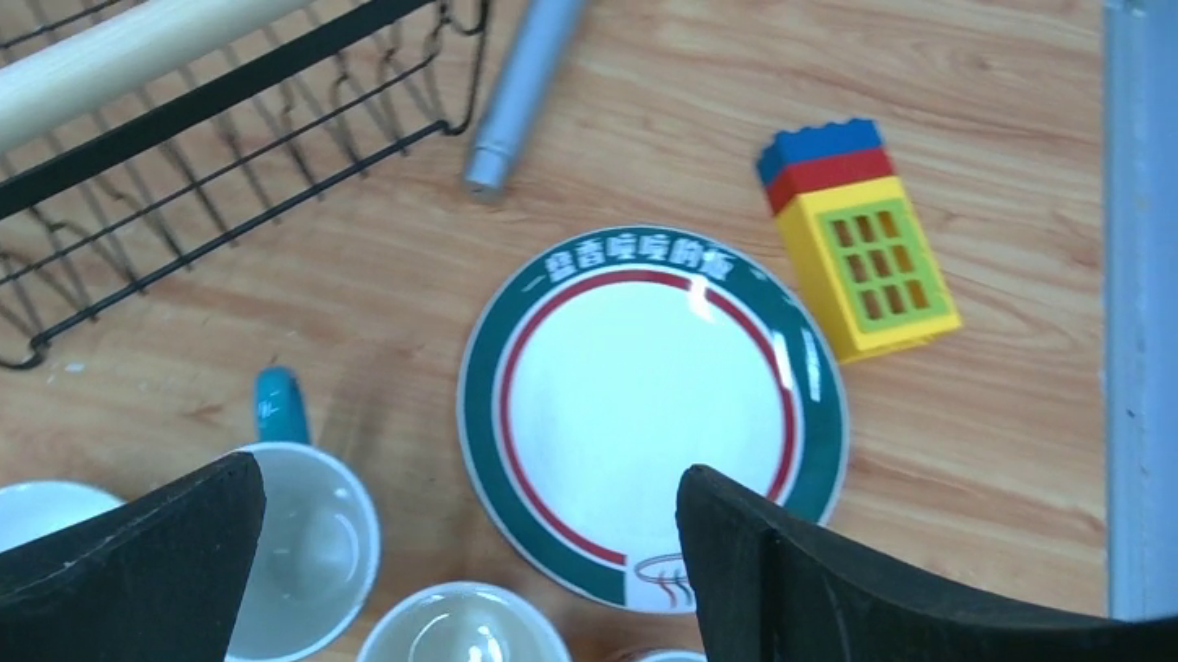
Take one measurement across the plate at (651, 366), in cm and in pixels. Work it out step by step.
Real size: about 19.9 cm
Edges: (492, 516), (800, 307)
Apparent size = sqrt((800 - 492)^2 + (516 - 307)^2) = 372 px
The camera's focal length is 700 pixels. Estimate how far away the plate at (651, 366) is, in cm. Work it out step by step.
Distance = focal length * real size / apparent size = 700 * 19.9 / 372 = 37.4 cm
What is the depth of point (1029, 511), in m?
0.392
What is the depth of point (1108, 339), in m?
0.433
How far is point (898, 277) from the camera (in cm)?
38.5
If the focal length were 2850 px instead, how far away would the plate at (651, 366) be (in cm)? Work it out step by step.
Distance = focal length * real size / apparent size = 2850 * 19.9 / 372 = 152.5 cm
